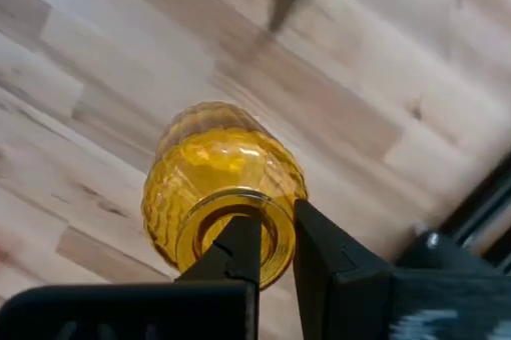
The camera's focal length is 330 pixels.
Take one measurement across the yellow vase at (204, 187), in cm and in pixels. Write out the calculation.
Real size ≈ 5.2 cm
Endpoints: (148, 174), (292, 208)
Size in pixels = √((292 - 148)² + (208 - 174)²) = 148 px
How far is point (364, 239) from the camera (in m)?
0.317
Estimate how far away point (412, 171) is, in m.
0.293
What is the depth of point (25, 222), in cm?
33.1
